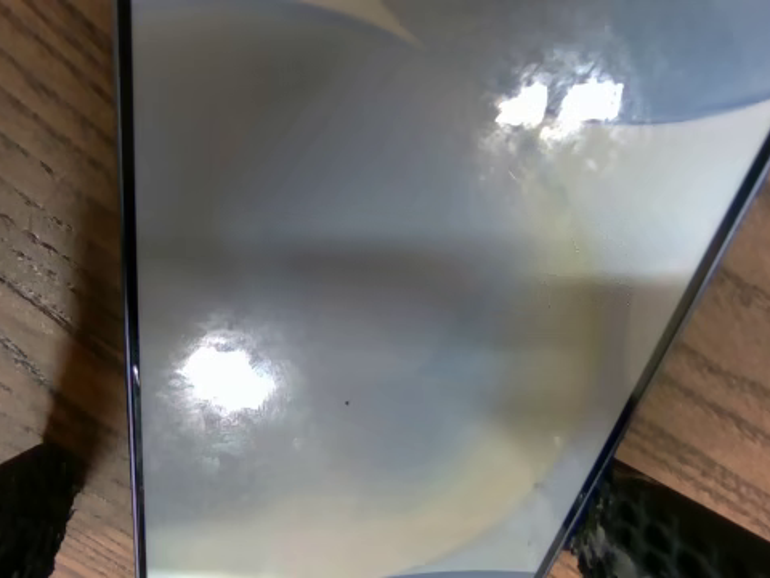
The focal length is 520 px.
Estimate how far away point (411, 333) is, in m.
0.082
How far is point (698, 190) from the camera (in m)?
0.071
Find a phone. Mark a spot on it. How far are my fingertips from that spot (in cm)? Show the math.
Where the fingertips would meet: at (318, 474), depth: about 9.5 cm
Phone: at (438, 182), depth: about 7.1 cm
Ahead = object depth - fingertip depth = 7.1 - 9.5 = -2.4 cm
Right of the fingertips: about 1.7 cm
Down from the fingertips: about -4.8 cm
Total distance = sqrt(ahead^2 + right^2 + down^2) = sqrt((-2.4)^2 + 1.7^2 + (-4.8)^2) = 5.6 cm
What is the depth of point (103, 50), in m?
0.064
